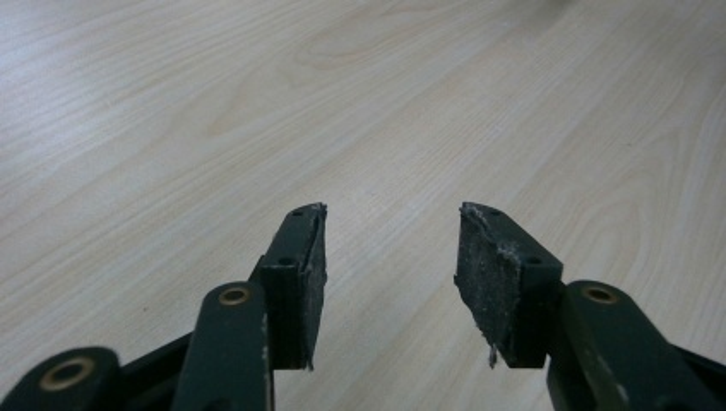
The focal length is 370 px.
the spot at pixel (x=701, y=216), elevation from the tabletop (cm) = 0.0
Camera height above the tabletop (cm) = 14.8
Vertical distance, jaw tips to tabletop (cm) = 5.0
